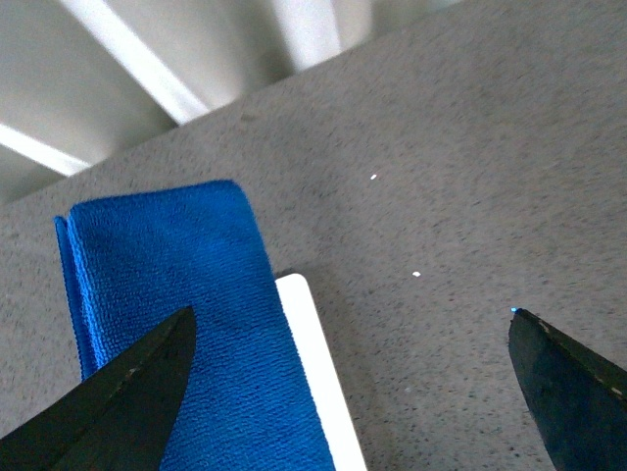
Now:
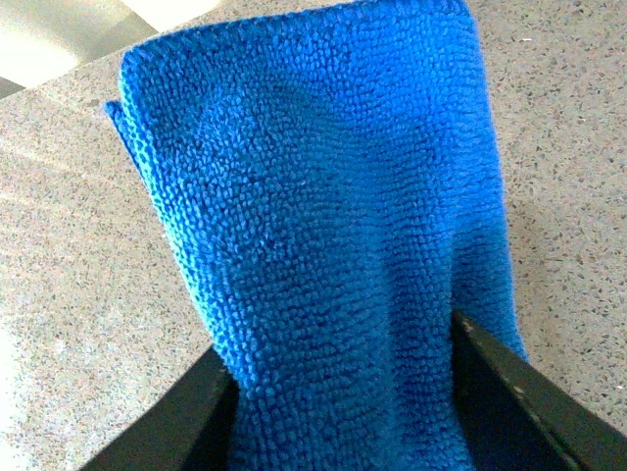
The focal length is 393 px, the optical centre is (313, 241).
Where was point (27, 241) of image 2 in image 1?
out of view
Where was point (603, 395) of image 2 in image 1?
[391, 379]
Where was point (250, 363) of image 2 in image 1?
moved
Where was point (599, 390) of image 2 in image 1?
[388, 376]
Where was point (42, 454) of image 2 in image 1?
out of view
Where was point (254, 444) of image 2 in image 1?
moved
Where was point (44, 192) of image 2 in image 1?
out of view
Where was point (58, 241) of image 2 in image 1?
out of view
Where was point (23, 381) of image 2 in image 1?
out of view
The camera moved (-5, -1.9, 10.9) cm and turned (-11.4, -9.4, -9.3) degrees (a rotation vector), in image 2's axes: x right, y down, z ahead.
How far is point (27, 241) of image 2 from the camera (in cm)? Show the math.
In image 1: out of view, so can't triangulate
Depth: about 32.8 cm
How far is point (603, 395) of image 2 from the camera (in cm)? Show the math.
In image 1: (391, 379)
Lens distortion: small
Without the rotation = (391, 379) rotated by (11.4, 9.4, 9.3) degrees = (437, 316)
Disparity in x = 437 - 603 = -166 px
Pixels from centre = 437 - 313 = 124 px
Depth = (focal length * move right - pixels from centre * move ahead) / disparity = (393 * (-5) - 124 * 10.9) / (-166) = (-1965 - 1351.6) / (-166) = -3316.6 / (-166) = 20.0 cm
